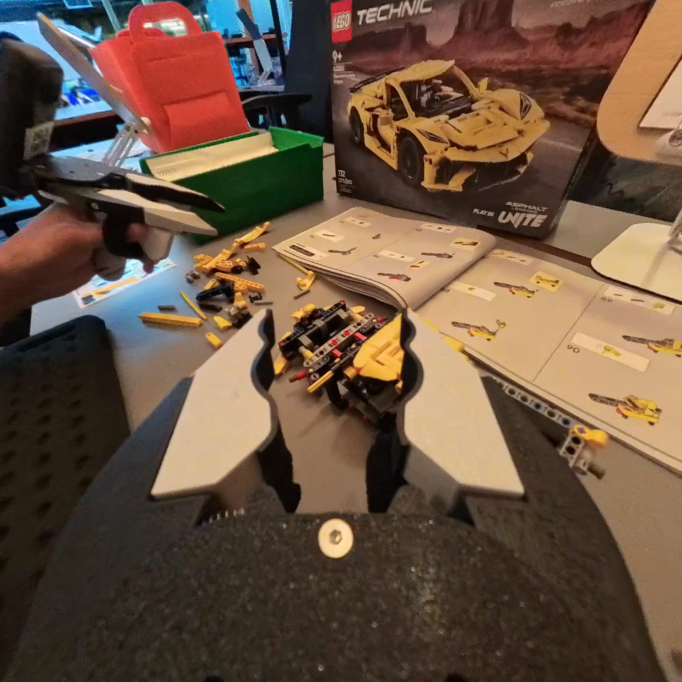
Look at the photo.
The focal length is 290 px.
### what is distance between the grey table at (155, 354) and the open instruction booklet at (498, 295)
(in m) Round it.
About 0.38 meters

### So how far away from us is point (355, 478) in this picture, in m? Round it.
About 0.20 meters

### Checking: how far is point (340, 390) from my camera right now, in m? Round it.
About 0.24 meters

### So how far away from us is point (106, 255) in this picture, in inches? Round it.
About 12 inches

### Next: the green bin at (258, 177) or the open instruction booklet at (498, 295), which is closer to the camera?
The open instruction booklet

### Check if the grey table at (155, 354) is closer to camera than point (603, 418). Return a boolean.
False

